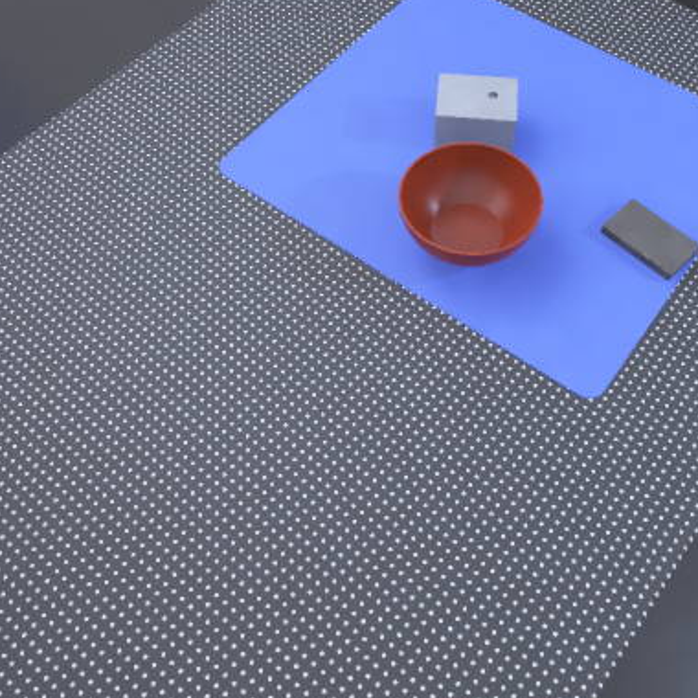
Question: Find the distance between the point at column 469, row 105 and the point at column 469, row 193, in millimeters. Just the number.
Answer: 90

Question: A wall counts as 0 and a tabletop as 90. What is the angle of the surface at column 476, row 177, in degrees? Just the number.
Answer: 34

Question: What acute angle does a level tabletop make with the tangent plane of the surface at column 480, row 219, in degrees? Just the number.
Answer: 0

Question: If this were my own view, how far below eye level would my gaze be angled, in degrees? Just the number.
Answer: 60

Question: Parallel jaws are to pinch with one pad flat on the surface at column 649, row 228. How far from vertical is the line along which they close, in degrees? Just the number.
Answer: 0

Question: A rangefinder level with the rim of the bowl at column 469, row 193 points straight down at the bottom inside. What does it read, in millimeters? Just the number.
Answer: 54

